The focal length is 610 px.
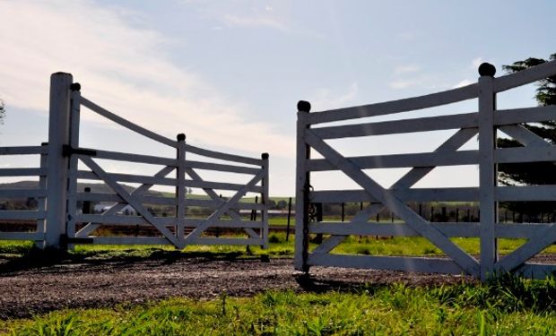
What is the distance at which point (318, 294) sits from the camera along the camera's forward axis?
206 inches

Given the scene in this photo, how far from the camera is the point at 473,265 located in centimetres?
620

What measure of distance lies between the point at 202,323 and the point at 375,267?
356cm

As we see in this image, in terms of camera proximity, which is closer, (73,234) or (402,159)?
(402,159)

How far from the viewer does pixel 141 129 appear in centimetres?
1133

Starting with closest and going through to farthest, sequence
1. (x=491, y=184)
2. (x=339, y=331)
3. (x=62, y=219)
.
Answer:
(x=339, y=331)
(x=491, y=184)
(x=62, y=219)

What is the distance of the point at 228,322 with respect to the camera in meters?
3.74

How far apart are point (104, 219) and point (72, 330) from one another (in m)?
7.73

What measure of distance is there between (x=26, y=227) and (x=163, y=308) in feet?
91.4

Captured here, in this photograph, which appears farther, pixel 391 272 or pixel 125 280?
pixel 391 272

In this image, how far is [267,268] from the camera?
828cm

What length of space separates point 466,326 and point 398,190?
10.0ft

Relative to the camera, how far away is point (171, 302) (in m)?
4.51

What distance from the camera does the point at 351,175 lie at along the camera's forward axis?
709 centimetres

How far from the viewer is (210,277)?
679cm

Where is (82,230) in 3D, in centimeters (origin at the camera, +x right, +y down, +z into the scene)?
(-341, 110, 1058)

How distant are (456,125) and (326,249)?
2.16m

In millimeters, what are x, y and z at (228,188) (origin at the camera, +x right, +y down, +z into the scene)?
(-1081, 448, 13156)

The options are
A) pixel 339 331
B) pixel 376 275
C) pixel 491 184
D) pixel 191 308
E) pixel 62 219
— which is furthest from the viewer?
pixel 62 219

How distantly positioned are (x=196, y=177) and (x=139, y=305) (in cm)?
804

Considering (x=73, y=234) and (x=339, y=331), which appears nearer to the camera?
(x=339, y=331)

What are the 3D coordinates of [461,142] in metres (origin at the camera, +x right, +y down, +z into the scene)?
(1.94, -0.27, 6.41)

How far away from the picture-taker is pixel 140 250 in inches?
434
